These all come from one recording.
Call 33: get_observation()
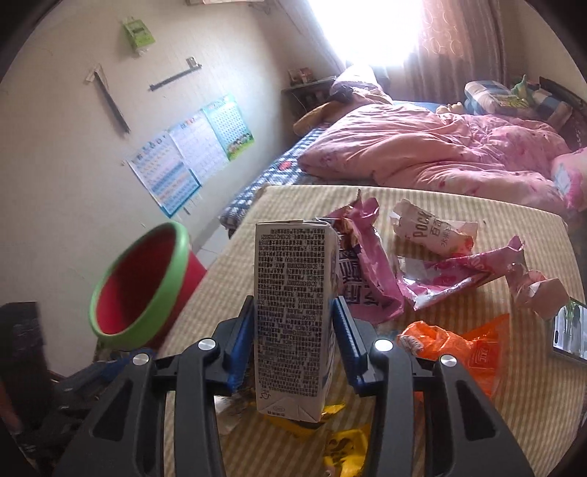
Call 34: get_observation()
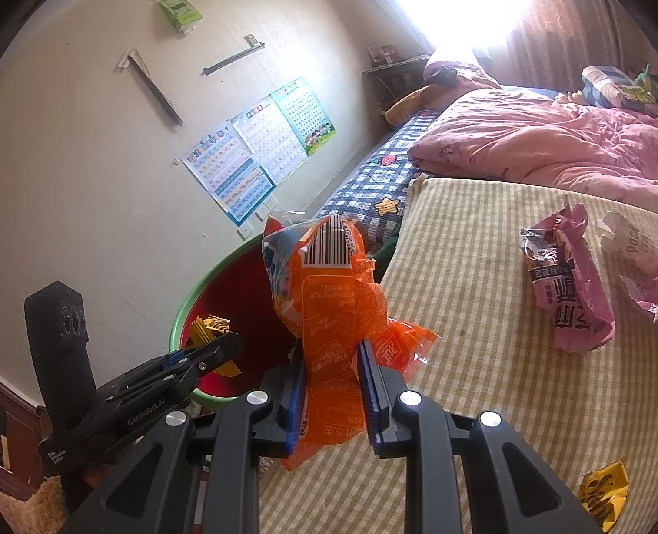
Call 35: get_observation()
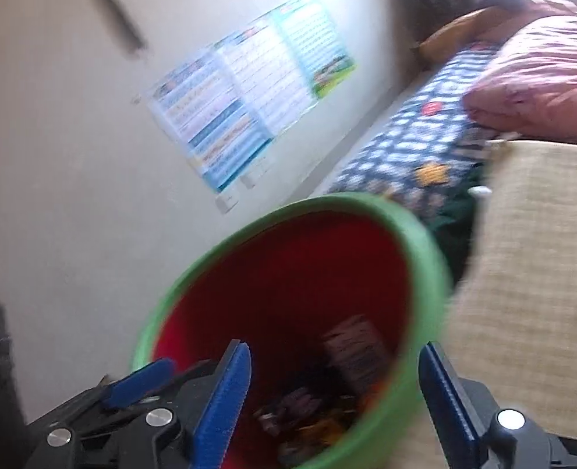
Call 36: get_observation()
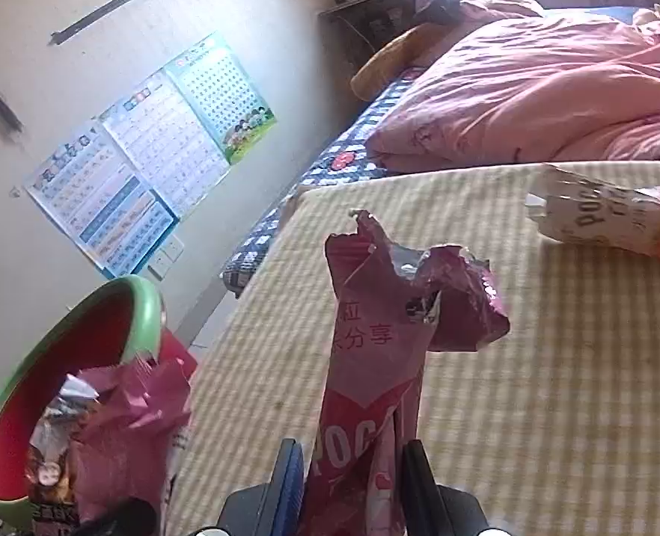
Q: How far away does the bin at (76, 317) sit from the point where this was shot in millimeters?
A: 426
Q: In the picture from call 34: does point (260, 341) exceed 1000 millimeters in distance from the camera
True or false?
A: False
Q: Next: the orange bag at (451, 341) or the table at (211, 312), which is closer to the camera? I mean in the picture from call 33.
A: orange bag
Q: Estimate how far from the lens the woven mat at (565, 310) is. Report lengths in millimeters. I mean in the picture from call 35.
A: 172
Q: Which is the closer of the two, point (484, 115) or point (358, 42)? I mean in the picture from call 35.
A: point (484, 115)
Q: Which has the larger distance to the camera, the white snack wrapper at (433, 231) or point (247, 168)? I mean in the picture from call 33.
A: point (247, 168)
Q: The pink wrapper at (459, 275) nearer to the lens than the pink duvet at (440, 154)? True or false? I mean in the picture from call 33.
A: True
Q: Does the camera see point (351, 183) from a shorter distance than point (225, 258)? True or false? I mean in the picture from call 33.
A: False
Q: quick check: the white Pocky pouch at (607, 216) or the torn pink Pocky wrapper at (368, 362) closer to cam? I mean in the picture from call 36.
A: torn pink Pocky wrapper
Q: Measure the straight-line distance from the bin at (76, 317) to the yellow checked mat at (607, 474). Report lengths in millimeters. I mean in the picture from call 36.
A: 471
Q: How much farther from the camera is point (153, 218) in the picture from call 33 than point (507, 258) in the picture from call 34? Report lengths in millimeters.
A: 1183
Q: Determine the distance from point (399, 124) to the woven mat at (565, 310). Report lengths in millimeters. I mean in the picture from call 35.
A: 998
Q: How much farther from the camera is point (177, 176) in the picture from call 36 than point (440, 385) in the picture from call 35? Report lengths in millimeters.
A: 1755
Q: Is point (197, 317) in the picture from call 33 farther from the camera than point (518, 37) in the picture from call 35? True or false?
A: False
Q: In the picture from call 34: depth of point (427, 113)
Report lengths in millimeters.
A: 1333
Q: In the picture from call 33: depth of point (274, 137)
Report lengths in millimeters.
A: 2307
